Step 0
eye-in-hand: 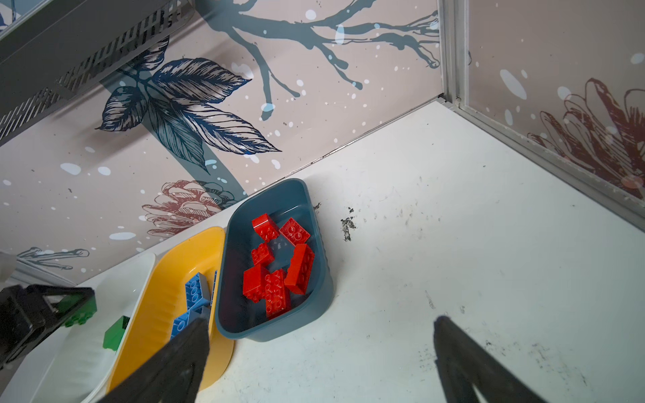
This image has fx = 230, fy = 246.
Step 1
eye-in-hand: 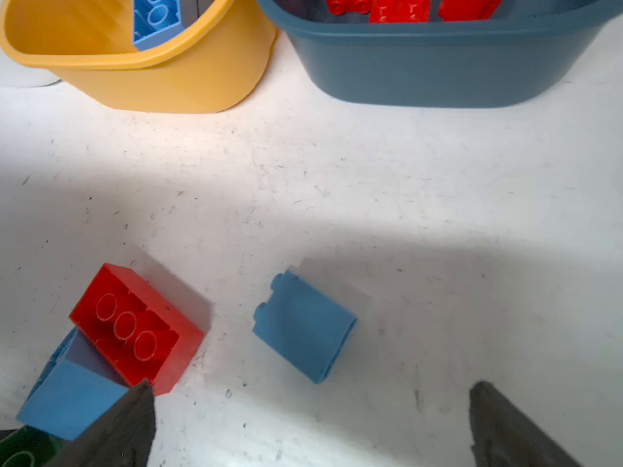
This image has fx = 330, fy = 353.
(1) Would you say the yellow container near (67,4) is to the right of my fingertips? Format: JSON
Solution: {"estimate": false}
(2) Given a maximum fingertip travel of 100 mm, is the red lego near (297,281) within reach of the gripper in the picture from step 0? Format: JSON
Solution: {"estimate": false}
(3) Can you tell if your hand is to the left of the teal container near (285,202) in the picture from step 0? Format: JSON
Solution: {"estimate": false}
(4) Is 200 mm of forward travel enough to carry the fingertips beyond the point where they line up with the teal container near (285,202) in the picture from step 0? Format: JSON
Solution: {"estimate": false}
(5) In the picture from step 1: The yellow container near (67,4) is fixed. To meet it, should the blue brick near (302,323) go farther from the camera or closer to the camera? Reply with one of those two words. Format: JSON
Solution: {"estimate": "farther"}
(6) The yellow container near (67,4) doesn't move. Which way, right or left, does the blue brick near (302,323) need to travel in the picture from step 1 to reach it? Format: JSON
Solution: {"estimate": "left"}
